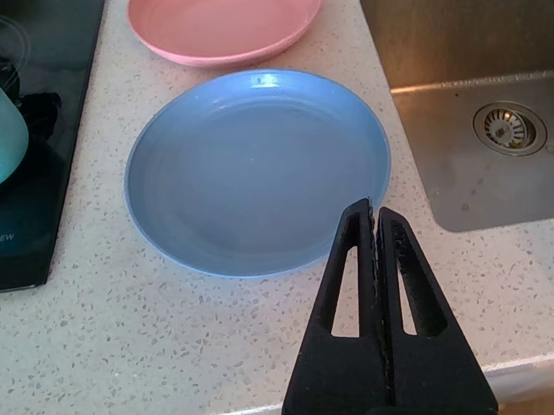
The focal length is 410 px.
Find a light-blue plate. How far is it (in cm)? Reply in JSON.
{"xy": [261, 152], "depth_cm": 33.6}
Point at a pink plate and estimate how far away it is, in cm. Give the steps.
Pixel: (207, 33)
Edges: (135, 33), (304, 33)
Size in the image = 304 - 135 = 169 px
Real size ≈ 15.6 cm
Distance from the camera = focal length · real size / size in the image = 410 · 15.6 / 169 = 37.8 cm
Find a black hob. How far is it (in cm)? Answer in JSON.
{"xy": [28, 38], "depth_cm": 42.1}
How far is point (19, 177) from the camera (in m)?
0.321
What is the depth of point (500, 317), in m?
0.267
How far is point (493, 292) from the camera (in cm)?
27.6
